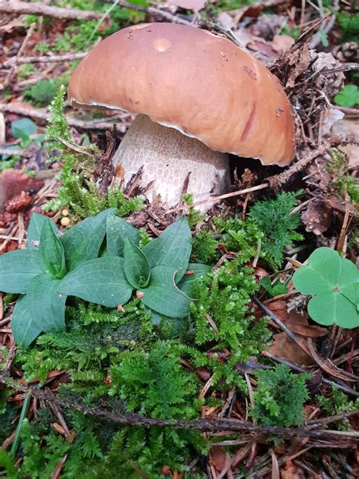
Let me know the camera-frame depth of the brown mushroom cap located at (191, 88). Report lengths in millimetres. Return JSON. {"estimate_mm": 225}
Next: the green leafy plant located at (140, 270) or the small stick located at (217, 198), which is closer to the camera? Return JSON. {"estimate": "green leafy plant"}
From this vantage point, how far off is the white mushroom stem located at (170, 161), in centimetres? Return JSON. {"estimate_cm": 26.7}
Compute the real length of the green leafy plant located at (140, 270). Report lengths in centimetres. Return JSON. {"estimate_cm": 6.8}
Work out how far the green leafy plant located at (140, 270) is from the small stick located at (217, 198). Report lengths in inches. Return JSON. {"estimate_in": 2.7}
